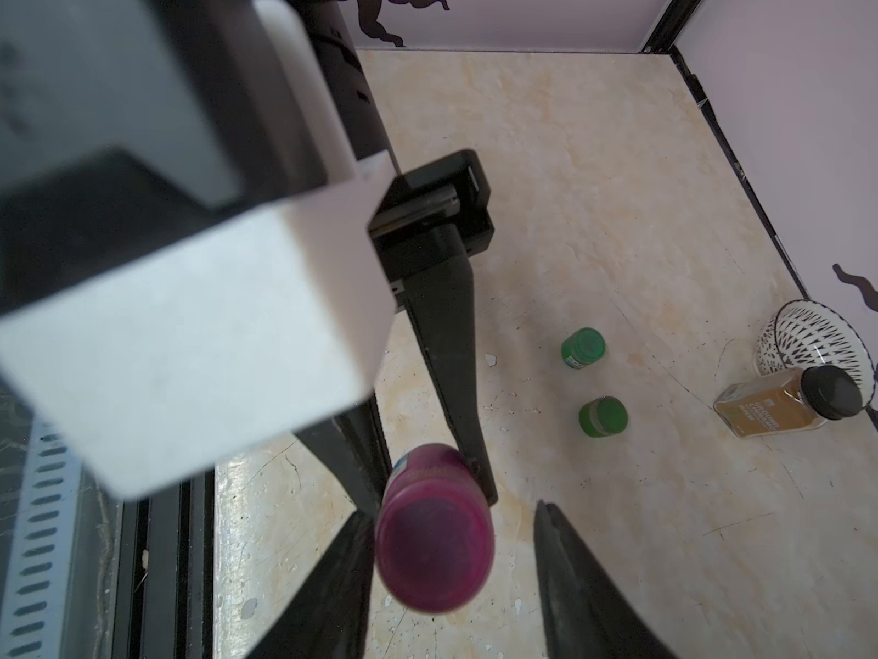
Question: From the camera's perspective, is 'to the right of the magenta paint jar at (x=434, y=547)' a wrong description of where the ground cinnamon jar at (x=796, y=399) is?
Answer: No

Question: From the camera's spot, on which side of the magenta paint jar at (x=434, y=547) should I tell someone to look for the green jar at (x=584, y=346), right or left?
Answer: Right

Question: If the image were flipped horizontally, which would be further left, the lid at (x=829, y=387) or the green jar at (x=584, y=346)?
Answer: The lid

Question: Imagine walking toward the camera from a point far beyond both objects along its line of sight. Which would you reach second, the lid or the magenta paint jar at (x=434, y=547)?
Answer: The magenta paint jar

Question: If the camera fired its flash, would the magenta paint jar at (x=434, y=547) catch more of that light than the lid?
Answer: Yes

